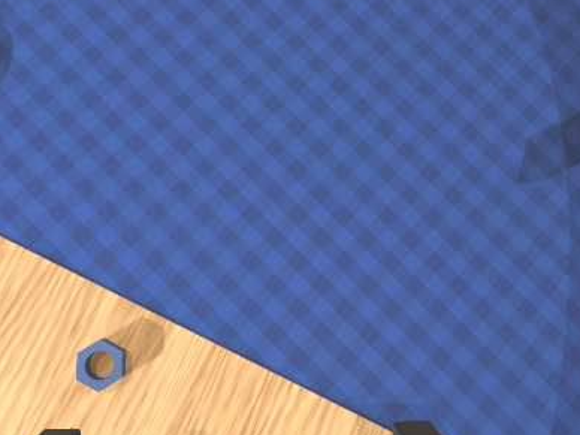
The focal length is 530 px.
Q1. Camera-to-nut at pixel column 90, row 375 range? [cm] Reply in plain English.
A1. The estimated depth of the nut at pixel column 90, row 375 from the camera is 22.4 centimeters.

Q2. Checking: how far is point column 398, row 275 from my camera right now? [cm] Reply in plain English.
A2. The range from the camera to point column 398, row 275 is 26.0 centimeters.

Q3. Point column 304, row 187 is less than 20 centimeters from camera, true?
A3. Nope

Q4. What distance is point column 175, row 289 from the camera at? [cm] Reply in plain English.
A4. The depth of point column 175, row 289 is 24.4 centimeters.

Q5. How far off is point column 126, row 174 from whoever took this picture? [cm] Reply in plain English.
A5. Point column 126, row 174 lies at roughly 25.0 centimeters from the camera.

Q6. How much distance separates the camera from point column 38, row 147? [cm] Reply in plain English.
A6. Point column 38, row 147 is at a depth of 24.6 centimeters.

Q7. How far from the camera would you say point column 26, row 213 is? [cm] Reply in plain English.
A7. Measured from the camera, point column 26, row 213 is 24.0 centimeters away.

Q8. Looking at this photo, what's the depth of point column 207, row 358? [cm] Reply in plain English.
A8. The range from the camera to point column 207, row 358 is 24.0 centimeters.

